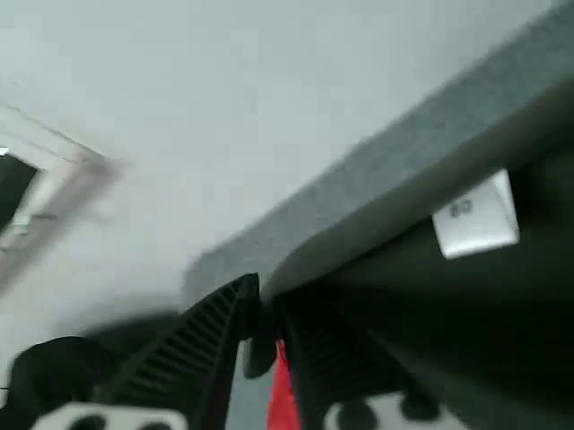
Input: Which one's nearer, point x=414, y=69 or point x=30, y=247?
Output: point x=414, y=69
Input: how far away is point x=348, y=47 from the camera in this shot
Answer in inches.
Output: roughly 19.1 in
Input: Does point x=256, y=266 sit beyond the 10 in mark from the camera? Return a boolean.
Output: true
